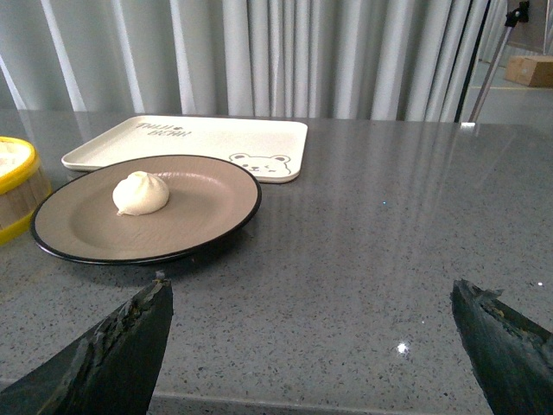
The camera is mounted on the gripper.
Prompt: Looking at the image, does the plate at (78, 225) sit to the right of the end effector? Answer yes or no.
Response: no

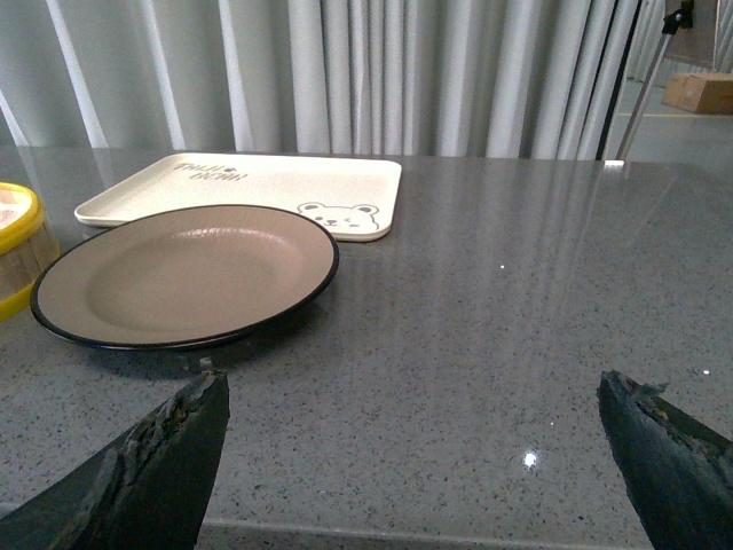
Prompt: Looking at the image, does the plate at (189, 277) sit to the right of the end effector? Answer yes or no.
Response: no

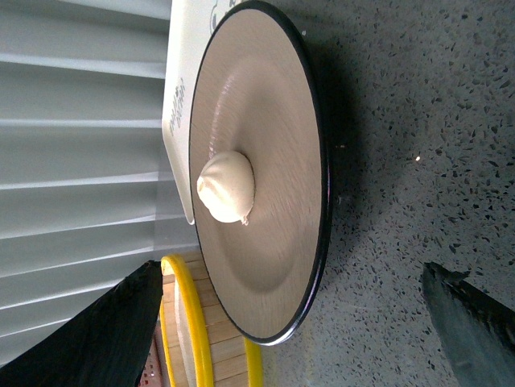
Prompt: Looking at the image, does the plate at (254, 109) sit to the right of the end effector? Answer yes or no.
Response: no

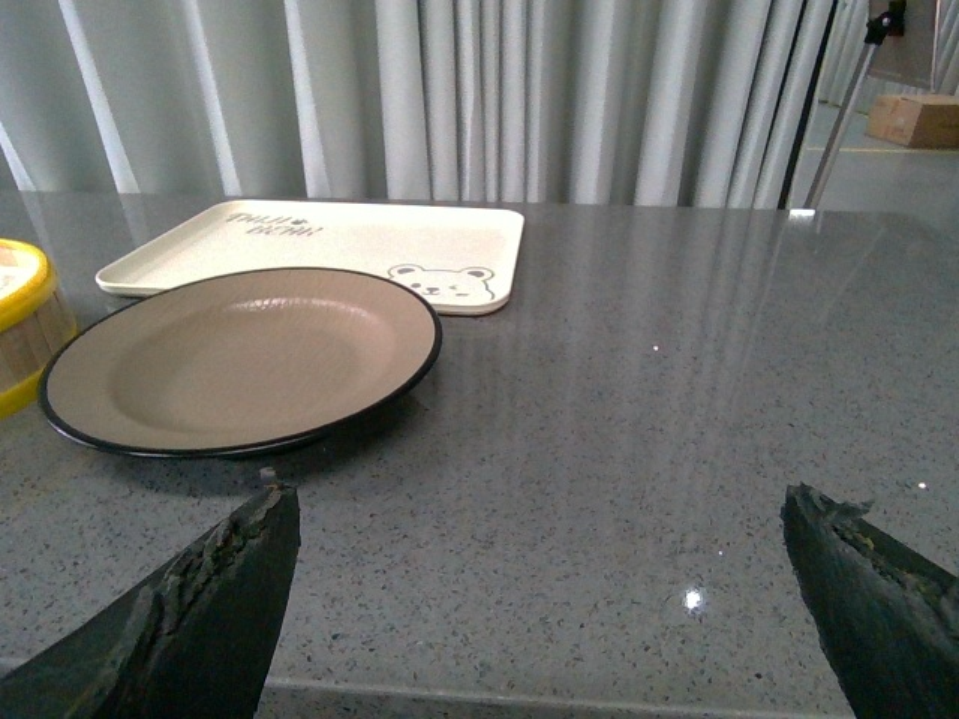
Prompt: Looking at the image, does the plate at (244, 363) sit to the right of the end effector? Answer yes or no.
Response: no

